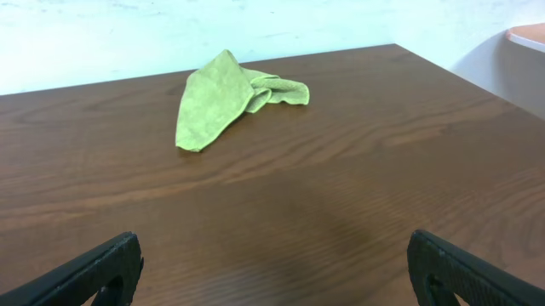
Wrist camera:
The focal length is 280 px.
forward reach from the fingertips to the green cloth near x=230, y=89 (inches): 14.5
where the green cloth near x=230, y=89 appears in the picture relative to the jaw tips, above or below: above
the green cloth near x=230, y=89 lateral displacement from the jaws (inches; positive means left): 2.6
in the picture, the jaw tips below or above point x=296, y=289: above
